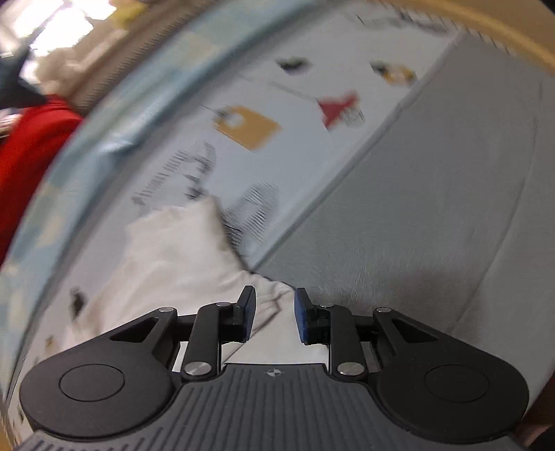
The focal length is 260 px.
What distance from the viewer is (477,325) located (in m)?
0.177

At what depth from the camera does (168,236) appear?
12.84 inches

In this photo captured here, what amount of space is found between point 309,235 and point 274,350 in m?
0.124

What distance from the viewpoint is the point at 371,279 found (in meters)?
0.233

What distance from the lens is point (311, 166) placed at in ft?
1.002

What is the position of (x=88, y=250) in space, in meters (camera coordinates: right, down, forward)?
(-0.358, 0.035, 0.406)

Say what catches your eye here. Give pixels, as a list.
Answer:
- grey band [433,222]

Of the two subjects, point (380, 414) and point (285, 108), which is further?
point (285, 108)

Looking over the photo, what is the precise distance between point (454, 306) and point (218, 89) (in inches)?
20.30

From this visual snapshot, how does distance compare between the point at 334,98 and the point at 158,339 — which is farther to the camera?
the point at 334,98

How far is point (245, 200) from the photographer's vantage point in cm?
31.9

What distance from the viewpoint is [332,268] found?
0.251 m

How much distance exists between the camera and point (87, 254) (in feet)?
1.326

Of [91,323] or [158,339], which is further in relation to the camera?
[91,323]

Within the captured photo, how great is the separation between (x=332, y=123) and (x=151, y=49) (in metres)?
0.941

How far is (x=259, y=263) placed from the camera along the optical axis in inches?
11.01

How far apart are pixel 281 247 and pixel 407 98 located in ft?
0.906

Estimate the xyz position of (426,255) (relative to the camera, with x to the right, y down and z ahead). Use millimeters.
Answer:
(148, 23, 221)
